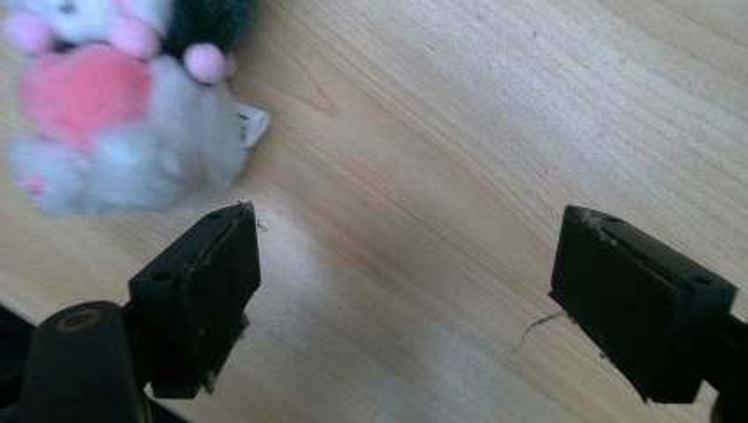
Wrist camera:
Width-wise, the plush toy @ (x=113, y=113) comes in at 0.036 m.
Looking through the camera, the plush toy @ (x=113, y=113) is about 0.088 m away.
